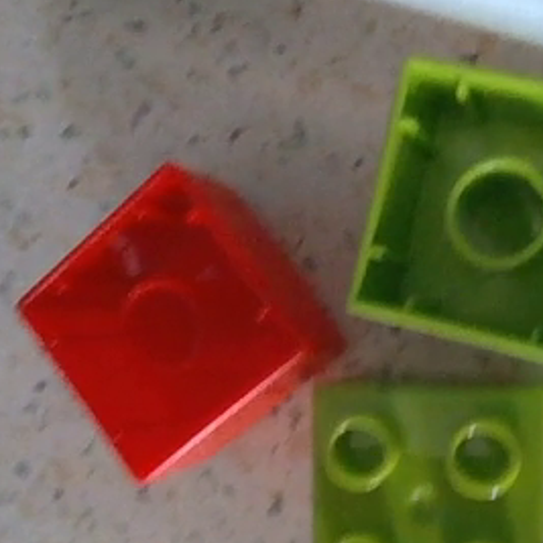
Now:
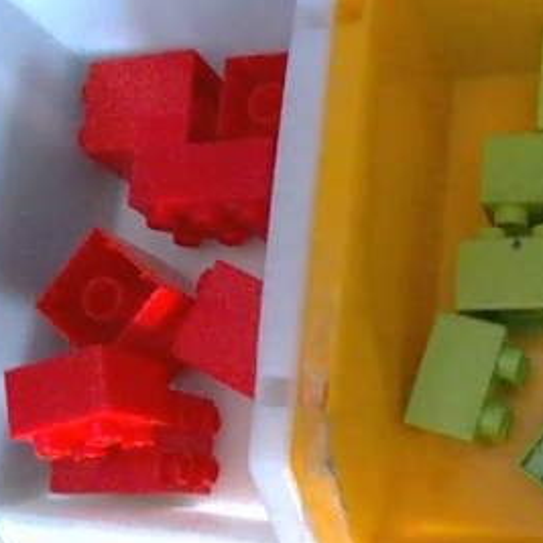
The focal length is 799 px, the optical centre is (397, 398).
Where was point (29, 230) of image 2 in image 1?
out of view
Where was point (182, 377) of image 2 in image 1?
out of view
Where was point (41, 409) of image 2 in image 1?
out of view
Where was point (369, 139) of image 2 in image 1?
out of view
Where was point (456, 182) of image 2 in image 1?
out of view
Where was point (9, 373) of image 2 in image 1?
out of view
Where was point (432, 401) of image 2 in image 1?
out of view
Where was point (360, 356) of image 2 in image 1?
out of view
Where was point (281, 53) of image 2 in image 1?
out of view
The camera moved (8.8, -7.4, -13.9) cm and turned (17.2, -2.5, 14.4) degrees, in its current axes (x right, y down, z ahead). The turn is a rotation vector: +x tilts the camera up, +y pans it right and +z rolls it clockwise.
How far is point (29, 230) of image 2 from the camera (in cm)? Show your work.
In image 1: out of view, so can't triangulate
Depth ≈ 24.5 cm
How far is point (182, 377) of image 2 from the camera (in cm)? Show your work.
In image 1: out of view, so can't triangulate
Depth ≈ 26.5 cm
